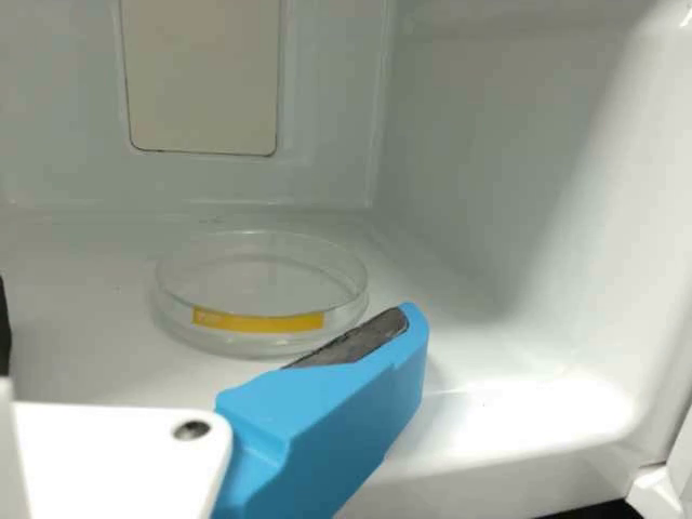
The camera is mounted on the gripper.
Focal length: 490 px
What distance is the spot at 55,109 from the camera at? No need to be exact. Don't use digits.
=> Thirty-one centimetres.
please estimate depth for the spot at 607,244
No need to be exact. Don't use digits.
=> Eighteen centimetres.
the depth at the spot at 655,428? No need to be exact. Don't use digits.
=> Seventeen centimetres.
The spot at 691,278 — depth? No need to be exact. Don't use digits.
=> Fifteen centimetres.
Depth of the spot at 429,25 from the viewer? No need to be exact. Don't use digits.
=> Thirty centimetres.
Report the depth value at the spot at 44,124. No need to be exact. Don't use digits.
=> Thirty-one centimetres.
